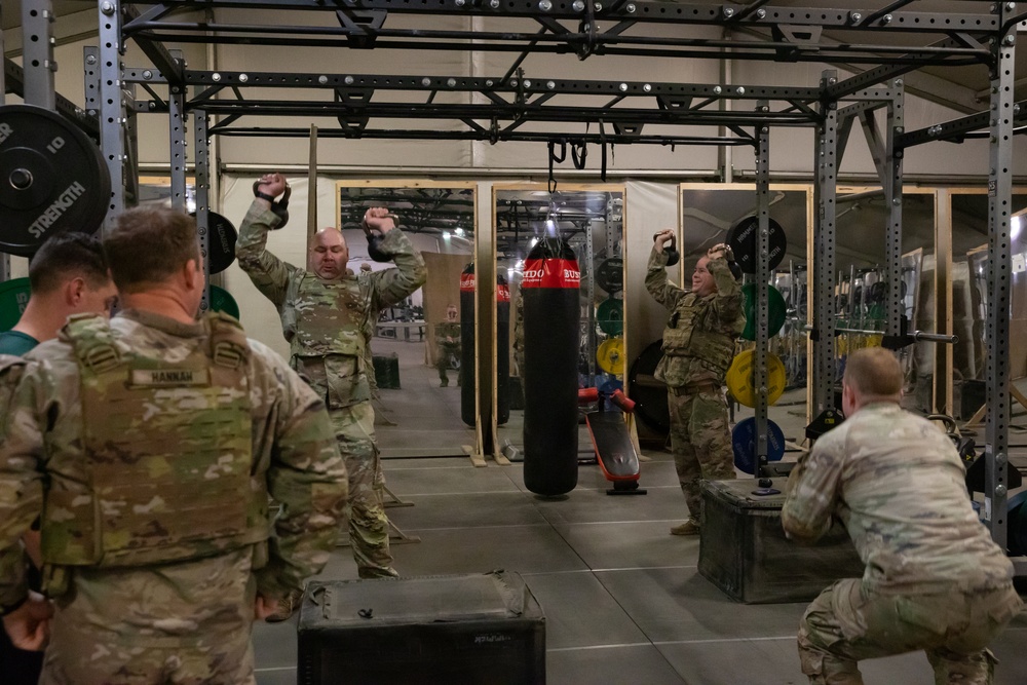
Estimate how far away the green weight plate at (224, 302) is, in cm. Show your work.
Opposite edges: (210, 284), (238, 320)
Real span ~ 30.9 cm
Apparent span = sqrt((238 - 210)**2 + (320 - 284)**2) = 46 px
Focal length ~ 870 px
Depth = focal length * real span / apparent span = 870 * 30.9 / 46 = 584.4 cm
